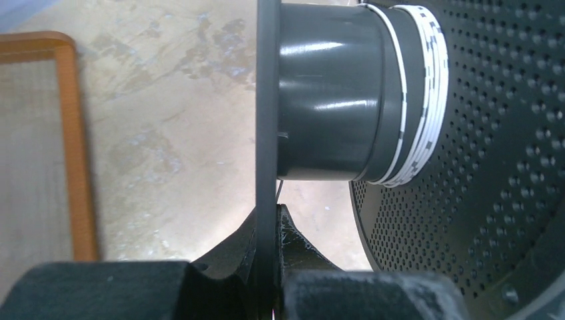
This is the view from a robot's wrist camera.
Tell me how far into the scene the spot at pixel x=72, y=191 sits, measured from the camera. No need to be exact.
It's 32 cm away.
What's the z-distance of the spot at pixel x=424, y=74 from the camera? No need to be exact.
I'd estimate 11 cm.
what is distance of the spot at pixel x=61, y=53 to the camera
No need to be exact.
Roughly 36 cm.
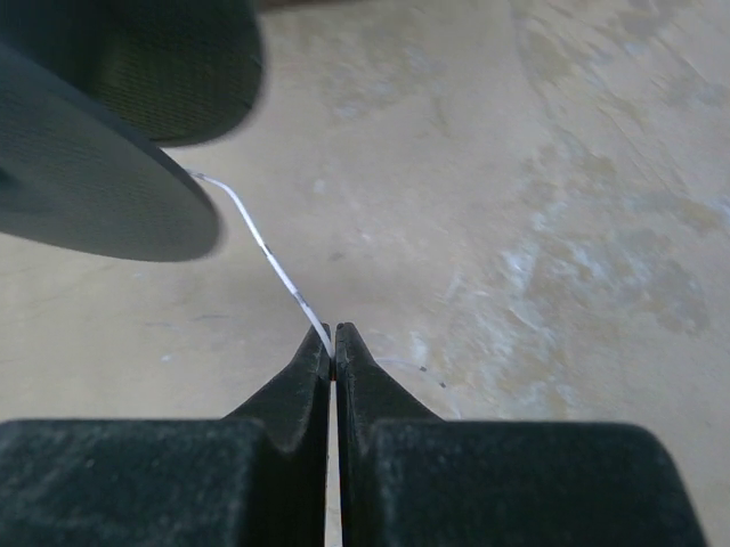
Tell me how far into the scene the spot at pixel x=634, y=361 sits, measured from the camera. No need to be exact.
It's 25 cm away.
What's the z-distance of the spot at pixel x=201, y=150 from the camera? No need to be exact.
I'd estimate 37 cm.
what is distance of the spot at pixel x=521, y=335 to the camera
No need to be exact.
Roughly 27 cm.
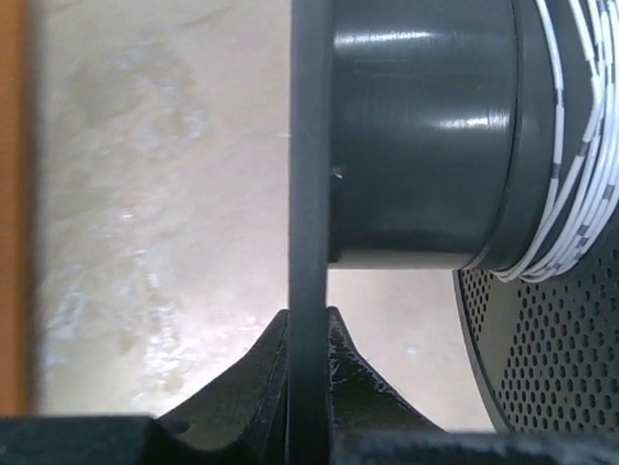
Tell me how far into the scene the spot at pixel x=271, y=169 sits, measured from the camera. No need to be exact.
It's 34 cm away.
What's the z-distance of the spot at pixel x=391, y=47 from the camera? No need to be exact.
I'd estimate 11 cm.
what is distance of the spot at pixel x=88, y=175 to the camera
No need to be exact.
Roughly 34 cm.
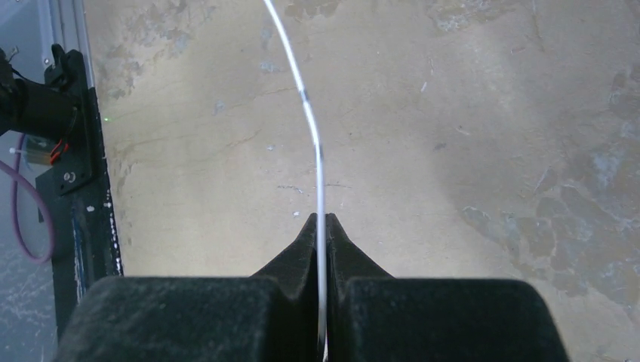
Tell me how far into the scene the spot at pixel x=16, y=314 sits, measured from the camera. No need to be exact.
It's 42 cm away.
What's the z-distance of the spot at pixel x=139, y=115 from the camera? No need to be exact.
I'd estimate 40 cm.
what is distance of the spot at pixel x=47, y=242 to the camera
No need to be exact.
Roughly 42 cm.
